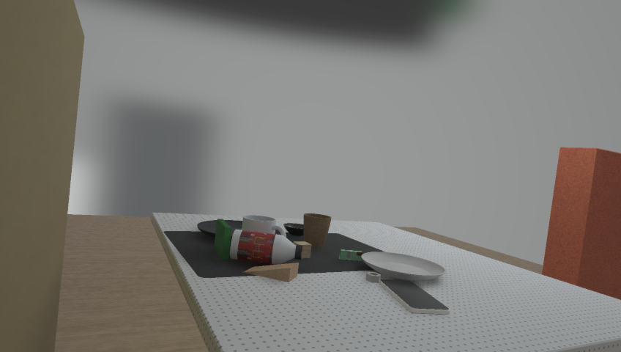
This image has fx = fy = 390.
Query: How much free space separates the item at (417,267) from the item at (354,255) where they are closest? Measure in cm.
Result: 0.6
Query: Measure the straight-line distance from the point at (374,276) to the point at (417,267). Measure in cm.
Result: 19.7
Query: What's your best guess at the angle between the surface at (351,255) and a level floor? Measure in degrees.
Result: 89
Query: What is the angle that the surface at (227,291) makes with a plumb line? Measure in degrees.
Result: 90
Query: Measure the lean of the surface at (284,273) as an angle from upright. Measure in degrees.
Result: 0
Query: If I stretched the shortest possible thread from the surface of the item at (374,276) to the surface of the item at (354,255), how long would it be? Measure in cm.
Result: 13.2
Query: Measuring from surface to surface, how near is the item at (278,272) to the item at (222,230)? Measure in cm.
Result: 6.1
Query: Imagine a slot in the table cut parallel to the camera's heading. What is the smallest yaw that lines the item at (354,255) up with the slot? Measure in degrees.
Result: 81
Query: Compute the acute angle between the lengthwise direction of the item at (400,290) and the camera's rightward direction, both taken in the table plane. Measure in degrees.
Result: 79
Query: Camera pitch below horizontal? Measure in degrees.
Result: 2
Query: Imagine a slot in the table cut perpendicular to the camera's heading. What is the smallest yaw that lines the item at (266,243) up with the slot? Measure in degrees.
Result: 2
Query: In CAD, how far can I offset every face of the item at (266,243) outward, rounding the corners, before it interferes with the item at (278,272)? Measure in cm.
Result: 2.0
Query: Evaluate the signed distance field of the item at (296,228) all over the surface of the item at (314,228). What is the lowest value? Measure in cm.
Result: 5.8
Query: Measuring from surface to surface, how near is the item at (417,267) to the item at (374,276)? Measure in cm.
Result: 1.8
